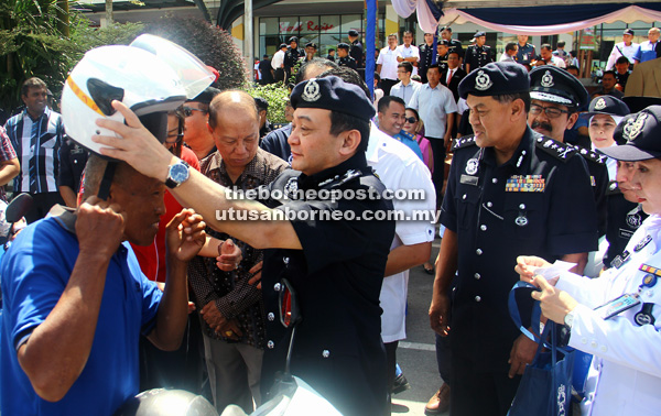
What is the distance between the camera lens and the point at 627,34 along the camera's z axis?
12.7 metres

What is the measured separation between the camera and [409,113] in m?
7.50

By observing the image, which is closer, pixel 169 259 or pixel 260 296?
pixel 169 259

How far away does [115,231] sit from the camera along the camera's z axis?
1.48m

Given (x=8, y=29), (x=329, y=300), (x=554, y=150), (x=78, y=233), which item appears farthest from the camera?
(x=8, y=29)

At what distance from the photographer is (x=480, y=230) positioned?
280 cm

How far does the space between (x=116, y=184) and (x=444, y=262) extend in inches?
82.6

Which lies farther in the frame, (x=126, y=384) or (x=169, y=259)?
(x=169, y=259)

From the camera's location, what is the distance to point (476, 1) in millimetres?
8922

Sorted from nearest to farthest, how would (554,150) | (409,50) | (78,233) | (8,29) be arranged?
(78,233), (554,150), (8,29), (409,50)

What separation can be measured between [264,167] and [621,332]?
200 cm

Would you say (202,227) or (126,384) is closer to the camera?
(126,384)

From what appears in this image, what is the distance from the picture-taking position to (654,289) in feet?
5.86

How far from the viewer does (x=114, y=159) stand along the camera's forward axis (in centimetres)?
159

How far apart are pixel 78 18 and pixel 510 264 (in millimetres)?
8848

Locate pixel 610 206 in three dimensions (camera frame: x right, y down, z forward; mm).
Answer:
(1854, -11, 3445)

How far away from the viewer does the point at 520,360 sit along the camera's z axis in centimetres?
259

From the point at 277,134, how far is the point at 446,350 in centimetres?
200

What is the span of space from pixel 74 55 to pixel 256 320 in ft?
23.0

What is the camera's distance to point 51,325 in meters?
1.34

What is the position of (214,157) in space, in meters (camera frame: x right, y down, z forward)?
(-0.71, -0.31, 3.20)

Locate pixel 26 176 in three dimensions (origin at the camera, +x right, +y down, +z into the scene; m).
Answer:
(-3.70, -0.38, 6.34)

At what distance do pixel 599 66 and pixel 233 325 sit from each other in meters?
15.4
